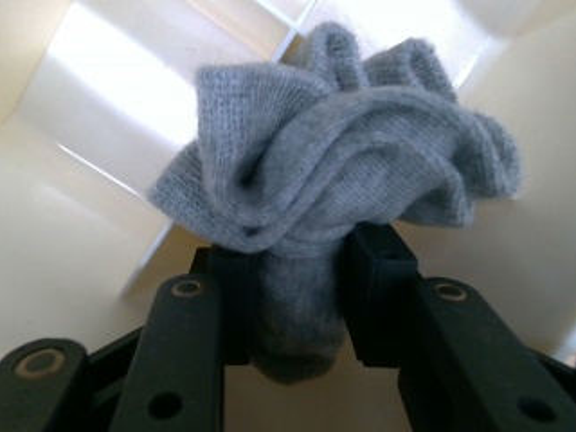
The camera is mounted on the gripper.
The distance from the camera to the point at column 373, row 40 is 12 cm.
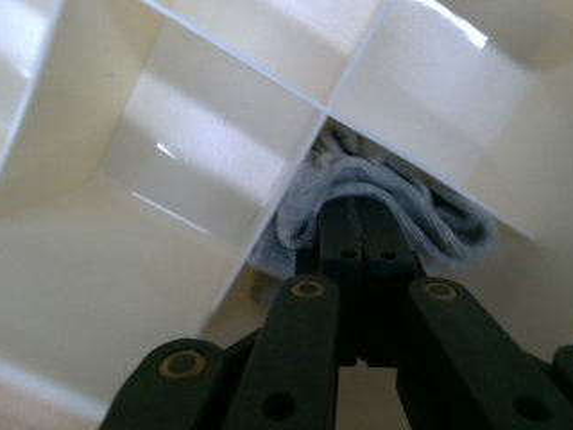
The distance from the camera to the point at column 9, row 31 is 13 cm.
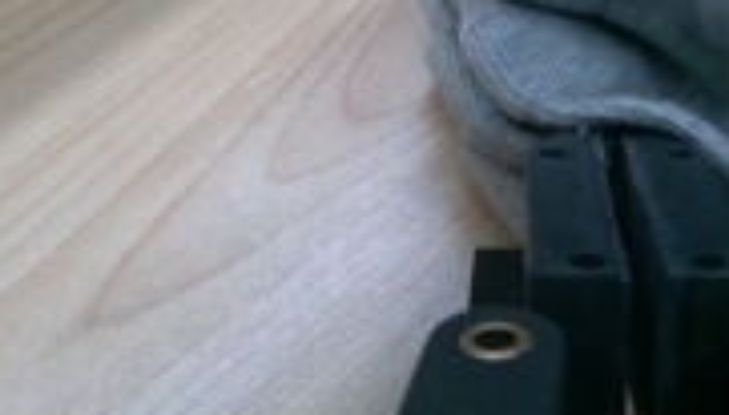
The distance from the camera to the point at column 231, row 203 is 13 cm.
